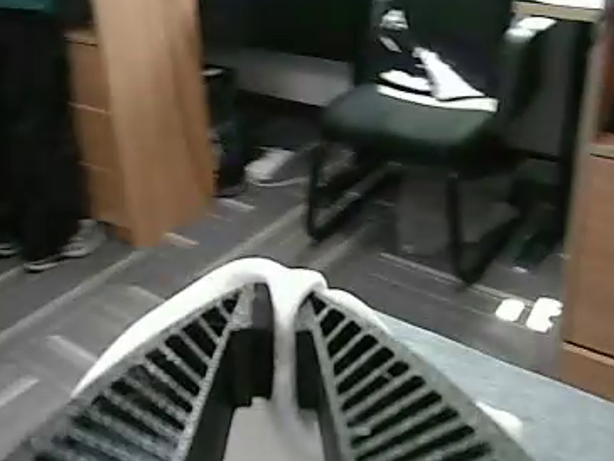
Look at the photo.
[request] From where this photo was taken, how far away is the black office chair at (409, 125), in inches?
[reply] 69.4 inches
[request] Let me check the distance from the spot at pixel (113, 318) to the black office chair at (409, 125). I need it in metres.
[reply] 0.868 metres
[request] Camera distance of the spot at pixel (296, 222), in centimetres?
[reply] 228.6 centimetres
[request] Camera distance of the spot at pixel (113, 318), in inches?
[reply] 76.2 inches
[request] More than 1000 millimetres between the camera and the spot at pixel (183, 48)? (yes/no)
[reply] Yes
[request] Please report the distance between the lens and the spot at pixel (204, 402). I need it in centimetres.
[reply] 9.9 centimetres
